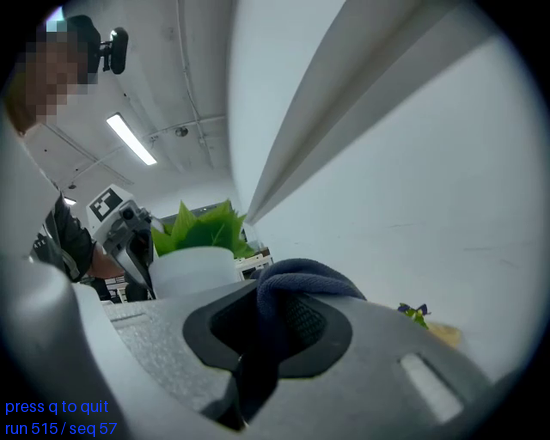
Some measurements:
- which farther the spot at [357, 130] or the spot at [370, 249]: spot at [370, 249]
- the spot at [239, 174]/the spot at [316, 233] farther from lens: spot at [239, 174]
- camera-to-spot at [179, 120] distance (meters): 1.531
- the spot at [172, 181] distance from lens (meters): 2.658
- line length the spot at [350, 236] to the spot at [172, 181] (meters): 3.645
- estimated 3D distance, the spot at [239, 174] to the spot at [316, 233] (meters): 1.364
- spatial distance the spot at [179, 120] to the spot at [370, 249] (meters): 2.756
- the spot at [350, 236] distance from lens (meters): 0.459
